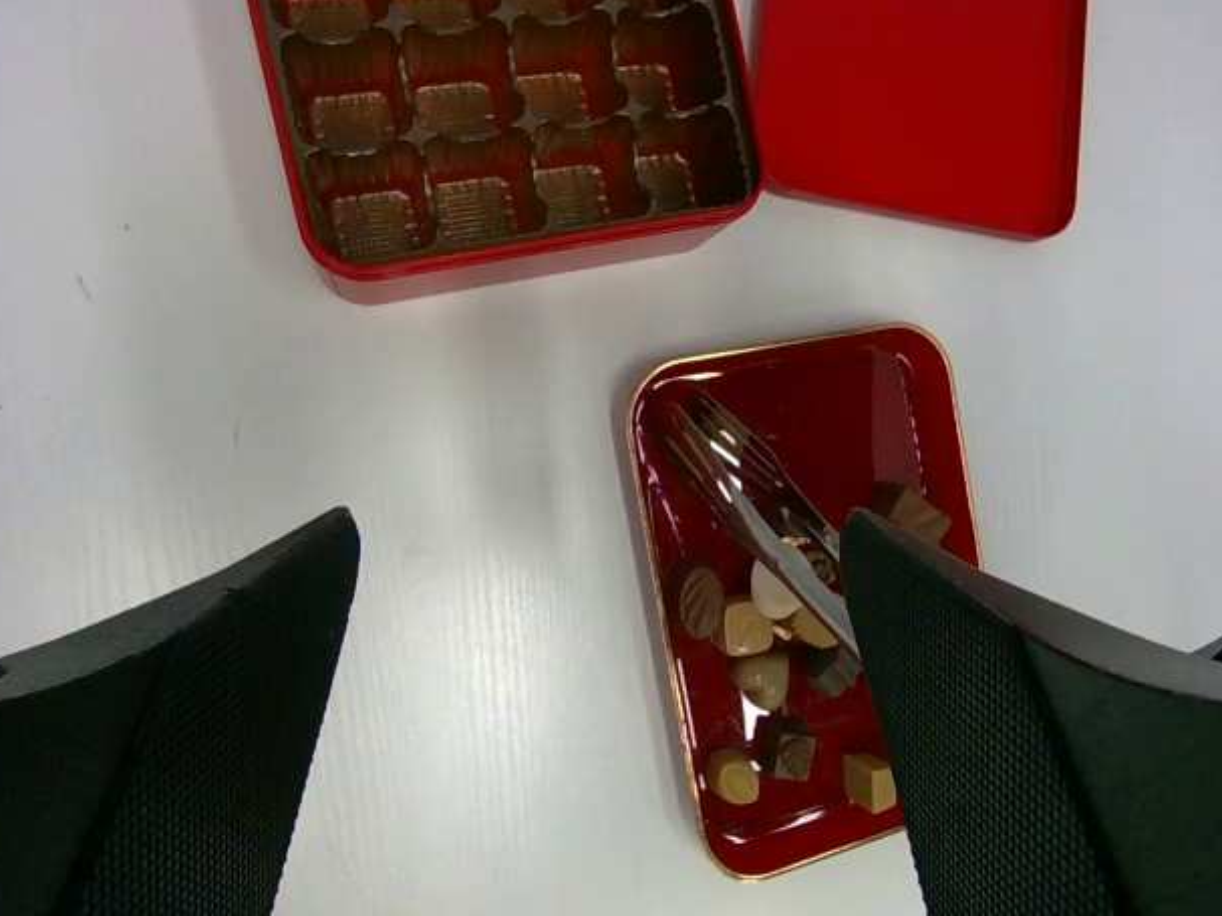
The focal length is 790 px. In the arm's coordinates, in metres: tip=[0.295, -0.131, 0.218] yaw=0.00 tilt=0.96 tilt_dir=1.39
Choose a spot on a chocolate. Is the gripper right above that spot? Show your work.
Chocolate: at (727, 774)
Where the gripper would land: (488, 507)
Offset right in the picture ≈ 0.107 m
Offset up in the picture ≈ -0.121 m
Picture right, in the arm's axes = (cos(yaw), sin(yaw)) = (cos(0.00), sin(0.00)) = (1.000, 0.000)
Picture up, in the arm's axes = (-sin(yaw), cos(yaw)) = (0.000, 1.000)
Move = offset right · picture right + offset up · picture up = 0.107 · (1.000, 0.000) + (-0.121) · (0.000, 1.000) = (0.107, -0.121) m
New position = tip + move = (0.295, -0.131) + (0.107, -0.121) = (0.402, -0.252) m
Length of the move = √(0.107² + (-0.121)²) = 0.162 m
Lined up (within 0.02 m)? 0.162 ≥ 0.02, so no
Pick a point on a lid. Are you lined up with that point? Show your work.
Lid: at (921, 75)
Where the gripper would land: (488, 507)
Offset right in the picture ≈ 0.214 m
Offset up in the picture ≈ 0.217 m
Picture right, in the arm's axes = (cos(yaw), sin(yaw)) = (cos(0.00), sin(0.00)) = (1.000, 0.000)
Picture up, in the arm's axes = (-sin(yaw), cos(yaw)) = (0.000, 1.000)
Move = offset right · picture right + offset up · picture up = 0.214 · (1.000, 0.000) + 0.217 · (0.000, 1.000) = (0.214, 0.217) m
New position = tip + move = (0.295, -0.131) + (0.214, 0.217) = (0.509, 0.086) m
Length of the move = √(0.214² + 0.217²) = 0.305 m
Lined up (within 0.02 m)? 0.305 ≥ 0.02, so no
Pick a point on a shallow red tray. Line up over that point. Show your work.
Shallow red tray: at (858, 411)
Where the gripper would land: (488, 507)
Offset right in the picture ≈ 0.179 m
Offset up in the picture ≈ 0.046 m
Picture right, in the arm's axes = (cos(yaw), sin(yaw)) = (cos(0.00), sin(0.00)) = (1.000, 0.000)
Picture up, in the arm's axes = (-sin(yaw), cos(yaw)) = (0.000, 1.000)
Move = offset right · picture right + offset up · picture up = 0.179 · (1.000, 0.000) + 0.046 · (0.000, 1.000) = (0.179, 0.046) m
New position = tip + move = (0.295, -0.131) + (0.179, 0.046) = (0.474, -0.085) m
Length of the move = √(0.179² + 0.046²) = 0.185 m
Lined up to begin with (within 0.02 m)? 0.185 ≥ 0.02, so no
